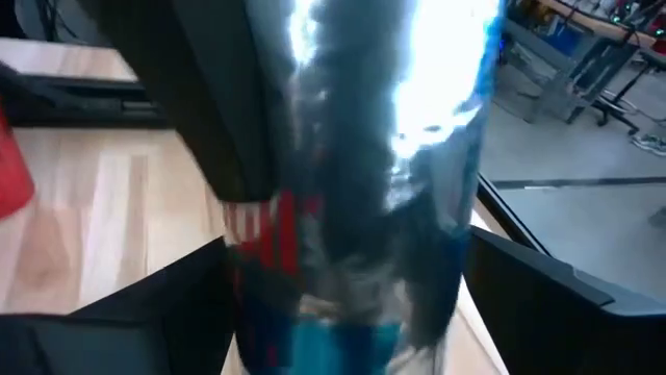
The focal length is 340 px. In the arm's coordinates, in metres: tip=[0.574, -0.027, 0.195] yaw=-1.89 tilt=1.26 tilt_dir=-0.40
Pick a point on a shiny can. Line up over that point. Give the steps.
Shiny can: pixel (363, 178)
Where the gripper would land: below the picture
Offset right in the picture ≈ -0.017 m
Offset up in the picture ≈ -0.031 m, after correcting for the viewing angle (in raw pixels, the point is above the landing spot)
Picture right, in the arm's axes = (cos(yaw), sin(yaw)) = (cos(-1.89), sin(-1.89)) = (-0.314, -0.949)
Picture up, in the arm's axes = (-sin(yaw), cos(yaw)) = (0.949, -0.314)
Move = offset right * picture right + offset up * picture up = -0.017 * (-0.314, -0.949) + (-0.031) * (0.949, -0.314) = (-0.024, 0.026) m
Goal = tip + move = (0.574, -0.027) + (-0.024, 0.026) = (0.550, -0.001) m
Distance to move = sqrt((-0.024)^2 + 0.026^2) = 0.035 m
Lined up before the move (within 0.02 m)? 0.035 >= 0.02, so no
